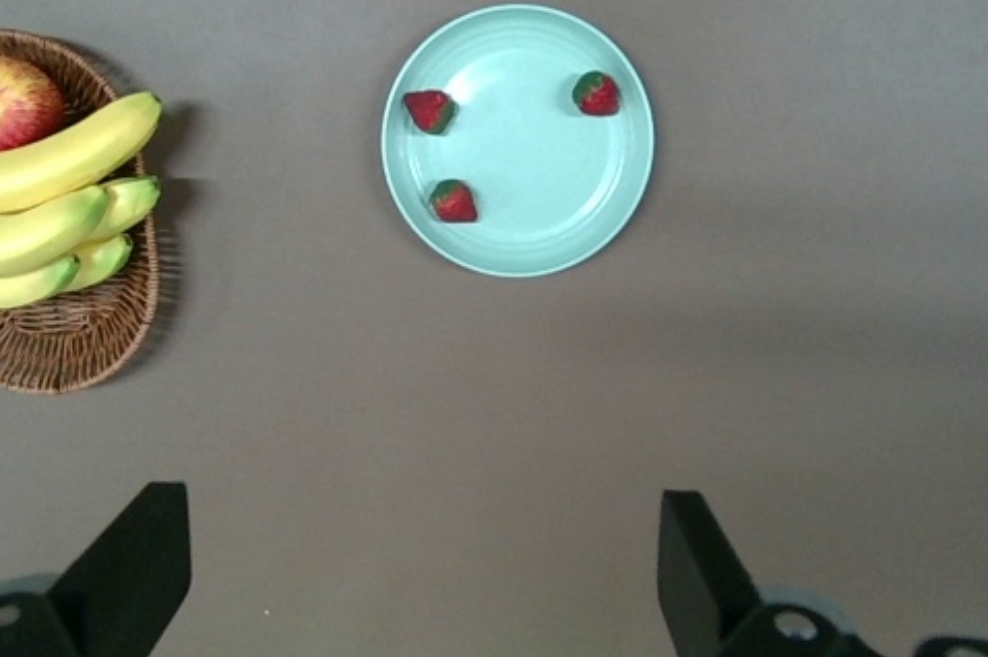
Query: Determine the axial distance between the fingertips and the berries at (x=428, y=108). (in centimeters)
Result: 42.7
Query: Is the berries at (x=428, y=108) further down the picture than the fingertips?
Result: no
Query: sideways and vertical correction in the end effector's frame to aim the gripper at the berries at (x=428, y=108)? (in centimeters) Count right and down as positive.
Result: (-2.4, -11.6)
